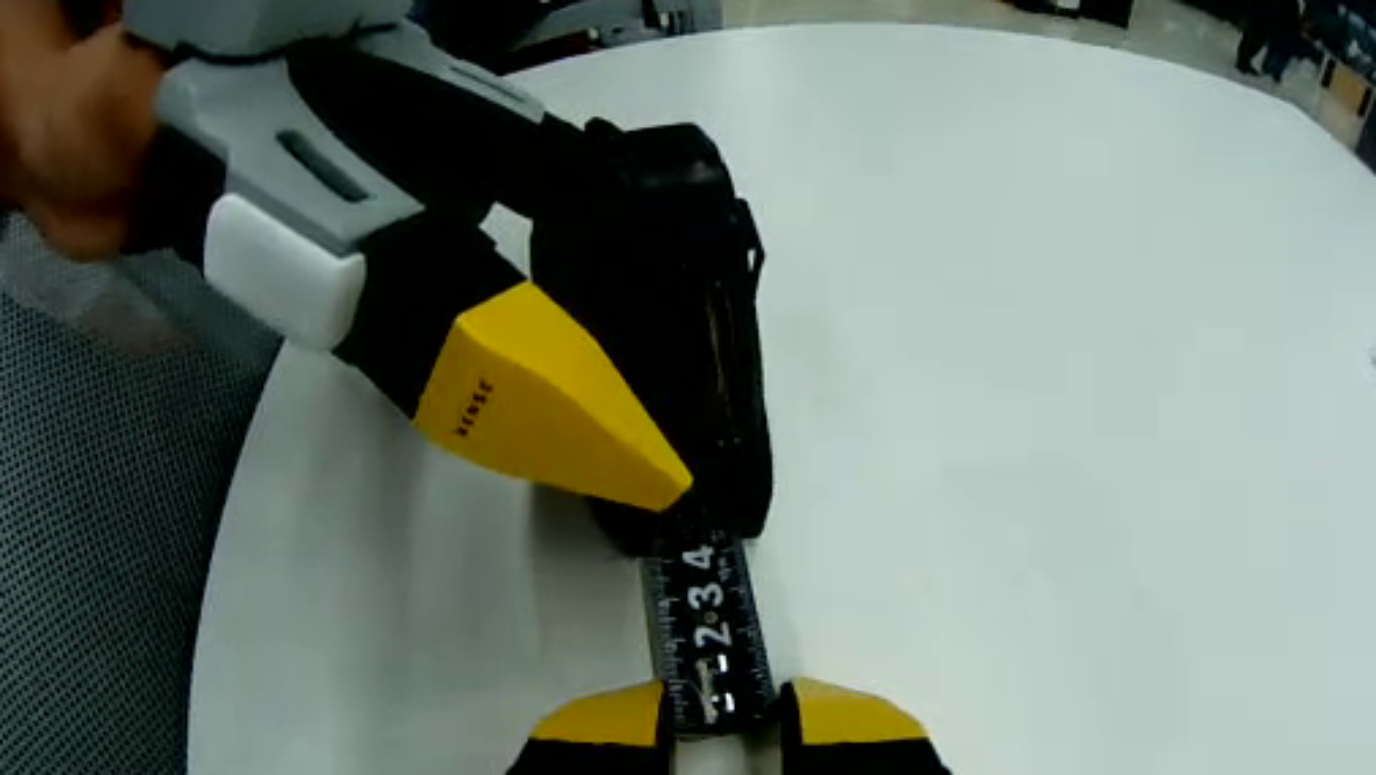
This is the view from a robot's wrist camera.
A grasp on the tape measure requires a jaw opening of about 2.4 cm.
The tape measure is at a depth of 12.0 cm.
